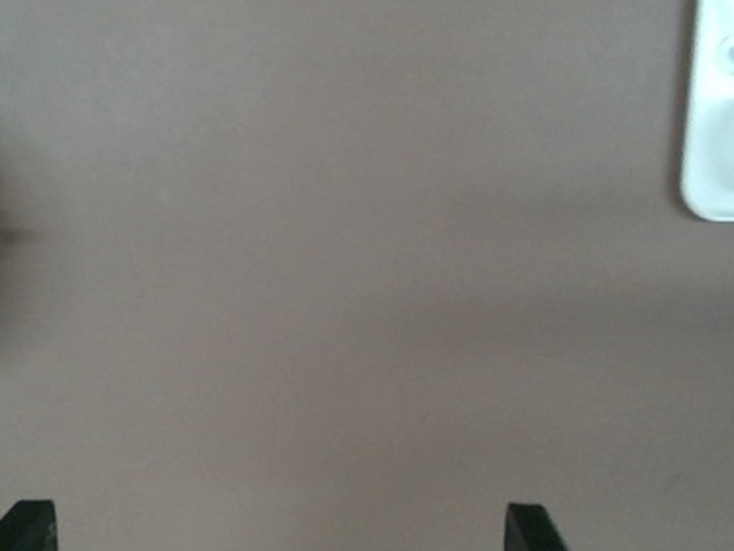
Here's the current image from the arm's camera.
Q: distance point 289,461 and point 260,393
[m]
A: 0.066m
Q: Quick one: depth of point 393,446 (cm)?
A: 65.0cm
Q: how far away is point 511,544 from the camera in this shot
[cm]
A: 14.7cm
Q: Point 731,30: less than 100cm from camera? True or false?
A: true
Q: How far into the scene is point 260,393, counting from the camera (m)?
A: 0.632m
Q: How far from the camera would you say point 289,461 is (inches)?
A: 25.4in
